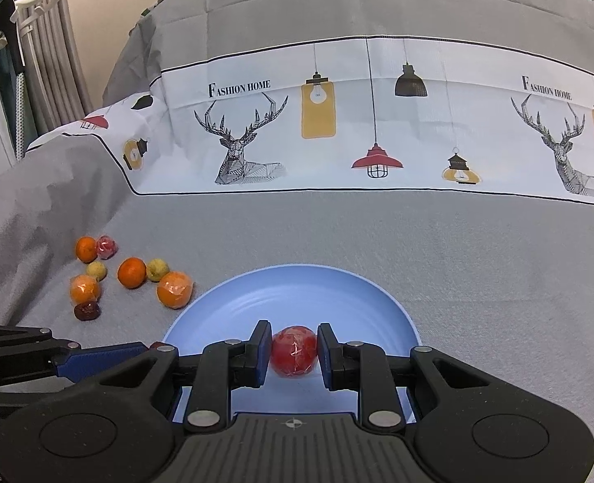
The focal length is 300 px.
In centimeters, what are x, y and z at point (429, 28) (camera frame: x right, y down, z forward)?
(24.3, -39.6, 43.1)

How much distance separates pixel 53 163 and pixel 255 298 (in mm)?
391

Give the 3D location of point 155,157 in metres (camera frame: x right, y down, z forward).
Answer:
(-0.290, -0.175, 0.576)

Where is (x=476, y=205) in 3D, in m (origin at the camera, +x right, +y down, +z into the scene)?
(0.246, -0.052, 0.372)

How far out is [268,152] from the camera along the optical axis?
1.744 ft

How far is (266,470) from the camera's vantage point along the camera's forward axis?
3.9cm

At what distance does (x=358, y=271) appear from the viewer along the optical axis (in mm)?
306

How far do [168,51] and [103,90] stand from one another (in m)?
0.514

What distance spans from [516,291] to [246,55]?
0.588m

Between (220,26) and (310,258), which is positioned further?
(220,26)

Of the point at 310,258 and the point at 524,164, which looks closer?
the point at 310,258

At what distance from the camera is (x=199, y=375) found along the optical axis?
7.7 centimetres

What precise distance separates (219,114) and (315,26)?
0.844 ft

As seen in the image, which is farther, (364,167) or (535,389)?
(364,167)

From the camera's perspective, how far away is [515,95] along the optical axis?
41.6cm

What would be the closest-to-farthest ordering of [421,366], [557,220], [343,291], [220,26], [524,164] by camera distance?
1. [421,366]
2. [343,291]
3. [557,220]
4. [524,164]
5. [220,26]

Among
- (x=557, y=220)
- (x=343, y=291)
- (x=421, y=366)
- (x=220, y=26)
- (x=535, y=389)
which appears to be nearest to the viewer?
(x=421, y=366)

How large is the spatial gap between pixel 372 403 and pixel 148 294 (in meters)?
0.313

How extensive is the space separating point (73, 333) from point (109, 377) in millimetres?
291

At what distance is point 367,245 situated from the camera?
0.337m

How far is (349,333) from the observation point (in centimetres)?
23.9

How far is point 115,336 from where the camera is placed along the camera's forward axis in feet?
0.872

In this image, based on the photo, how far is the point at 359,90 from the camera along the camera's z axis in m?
0.491
